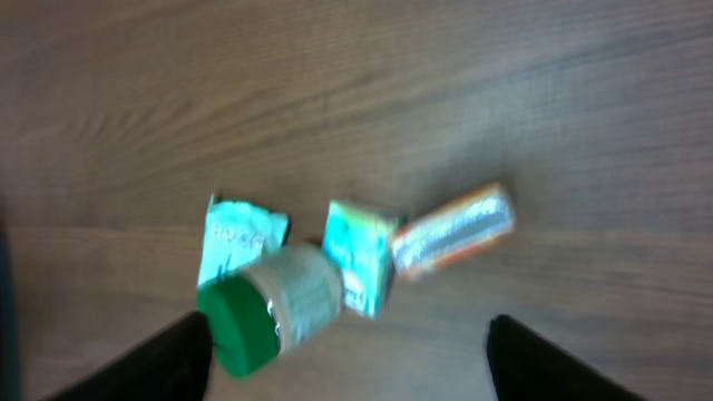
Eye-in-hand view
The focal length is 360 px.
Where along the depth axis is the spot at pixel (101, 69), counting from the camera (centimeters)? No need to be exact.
37 cm

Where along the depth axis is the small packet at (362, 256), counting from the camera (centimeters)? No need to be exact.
25 cm

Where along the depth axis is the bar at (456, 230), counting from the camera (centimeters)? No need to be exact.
21 cm

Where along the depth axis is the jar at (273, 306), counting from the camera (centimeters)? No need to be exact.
22 cm

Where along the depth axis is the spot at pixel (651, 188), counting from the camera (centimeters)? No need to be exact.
21 cm

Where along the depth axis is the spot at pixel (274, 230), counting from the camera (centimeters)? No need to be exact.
30 cm

